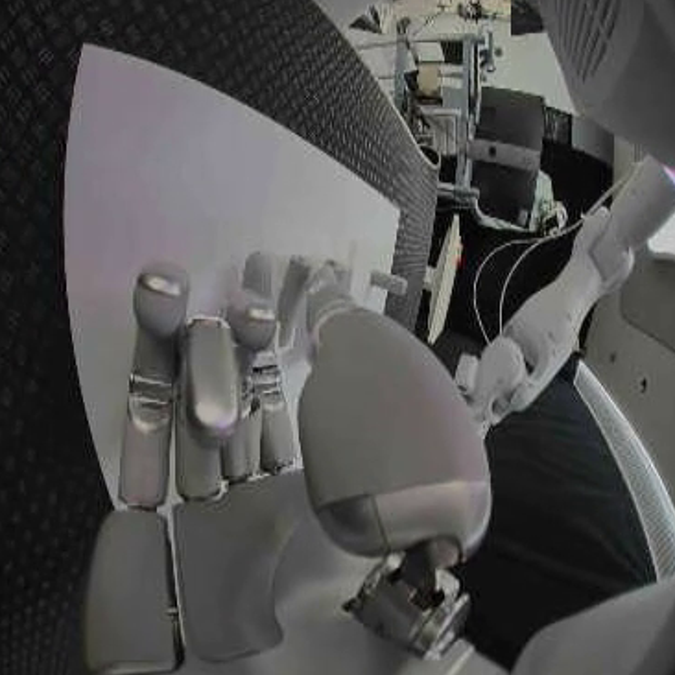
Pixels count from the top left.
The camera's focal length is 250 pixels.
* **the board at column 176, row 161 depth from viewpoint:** 8.3 centimeters
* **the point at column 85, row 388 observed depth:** 6.8 centimeters
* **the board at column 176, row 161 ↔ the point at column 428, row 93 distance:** 142.5 centimeters
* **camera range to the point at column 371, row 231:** 28.3 centimeters
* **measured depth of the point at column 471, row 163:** 107.2 centimeters
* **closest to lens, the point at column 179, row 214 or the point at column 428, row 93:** The point at column 179, row 214
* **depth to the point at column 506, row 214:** 109.8 centimeters
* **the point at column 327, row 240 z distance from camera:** 20.4 centimeters
